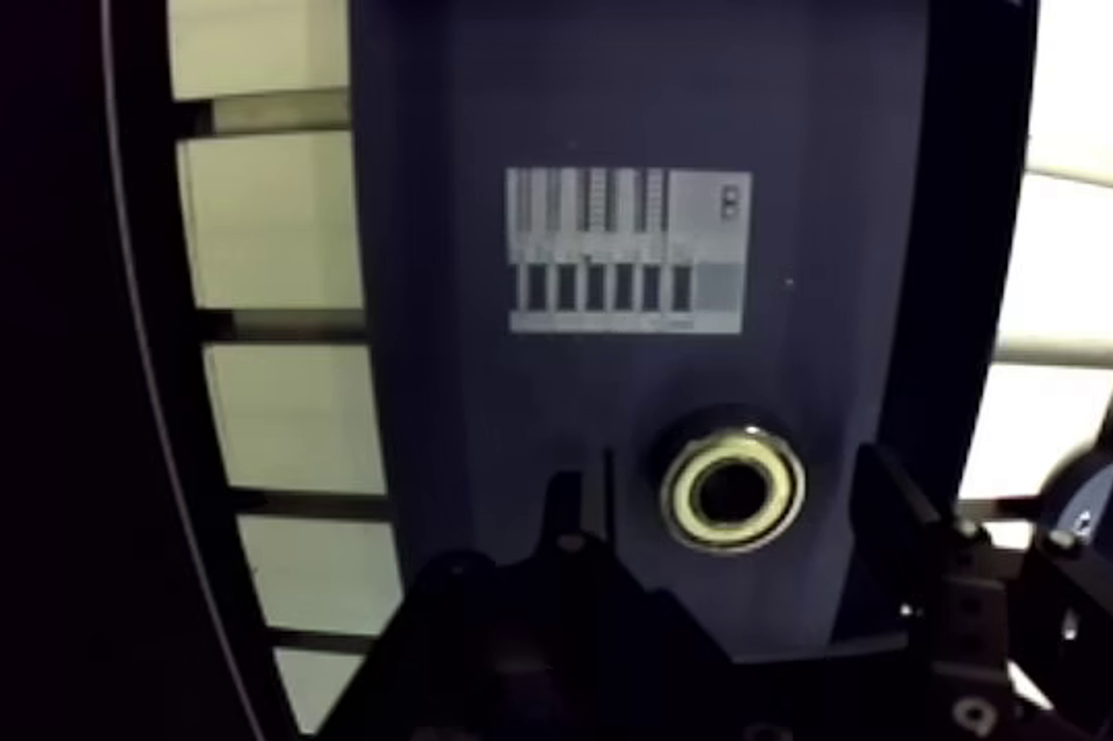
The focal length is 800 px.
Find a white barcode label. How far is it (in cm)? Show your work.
Pixel: (624, 232)
Edge pixels: (509, 250), (746, 250)
Apparent span = 746 - 509 = 237 px
True span: about 4.9 cm
Distance = focal length * true span / apparent span = 800 * 4.9 / 237 = 16.5 cm
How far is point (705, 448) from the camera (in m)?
0.17
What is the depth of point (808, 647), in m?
0.21
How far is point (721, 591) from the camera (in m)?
0.20
